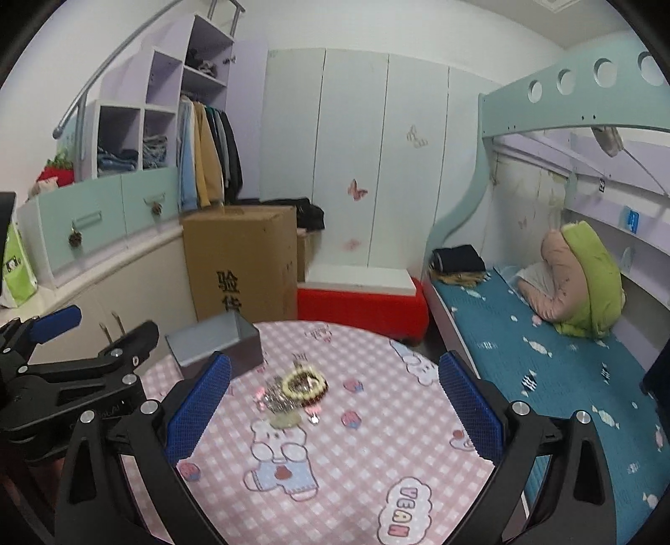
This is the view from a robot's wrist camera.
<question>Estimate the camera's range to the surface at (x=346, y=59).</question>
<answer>46.4 inches</answer>
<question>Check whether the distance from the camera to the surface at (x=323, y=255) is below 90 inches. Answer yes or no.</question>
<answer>yes</answer>
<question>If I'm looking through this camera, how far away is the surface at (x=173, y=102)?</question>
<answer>32.4 inches</answer>
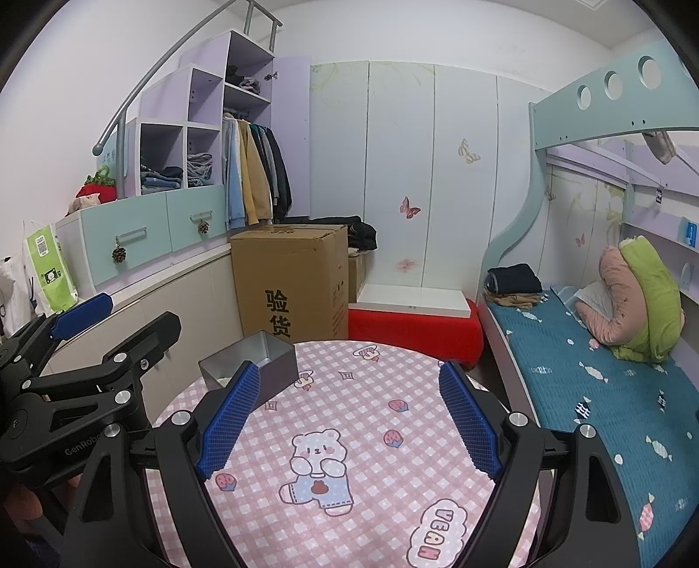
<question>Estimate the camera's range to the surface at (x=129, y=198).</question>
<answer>24.6 inches</answer>
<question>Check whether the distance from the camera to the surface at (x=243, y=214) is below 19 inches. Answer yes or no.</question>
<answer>no</answer>
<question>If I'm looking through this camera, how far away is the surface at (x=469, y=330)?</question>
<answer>53.6 inches</answer>
